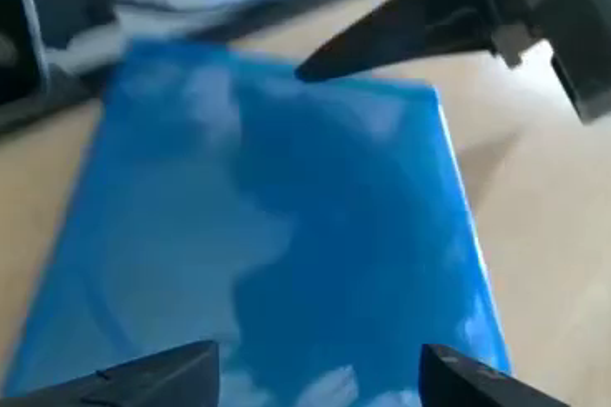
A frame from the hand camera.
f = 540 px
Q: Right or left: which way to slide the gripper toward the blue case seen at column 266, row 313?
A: left
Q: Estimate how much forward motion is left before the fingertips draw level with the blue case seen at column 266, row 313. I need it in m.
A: approx. 0.052 metres
